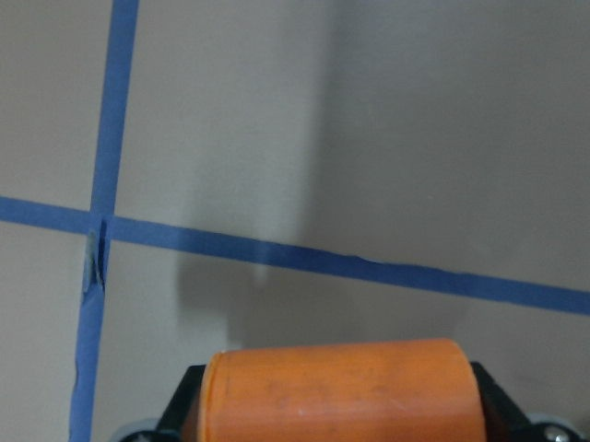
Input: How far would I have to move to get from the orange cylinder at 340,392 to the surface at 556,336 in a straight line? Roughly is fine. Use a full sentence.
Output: The direct distance between the orange cylinder at 340,392 and the surface at 556,336 works out to 115 mm.
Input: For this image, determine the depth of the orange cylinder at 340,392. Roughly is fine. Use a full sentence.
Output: In this image, the depth of the orange cylinder at 340,392 is roughly 113 mm.
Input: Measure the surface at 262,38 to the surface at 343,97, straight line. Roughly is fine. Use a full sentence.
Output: The straight-line distance between the surface at 262,38 and the surface at 343,97 is 39 mm.
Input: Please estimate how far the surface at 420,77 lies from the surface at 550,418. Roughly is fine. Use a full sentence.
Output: In the real scene, the surface at 420,77 and the surface at 550,418 are separated by 152 mm, point to point.
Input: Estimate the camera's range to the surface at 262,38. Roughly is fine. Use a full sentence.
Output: The distance from the camera to the surface at 262,38 is 165 mm.
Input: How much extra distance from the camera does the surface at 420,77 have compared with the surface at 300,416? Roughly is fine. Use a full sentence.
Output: Relative to the camera, the surface at 420,77 is deeper than the surface at 300,416 by 56 mm.
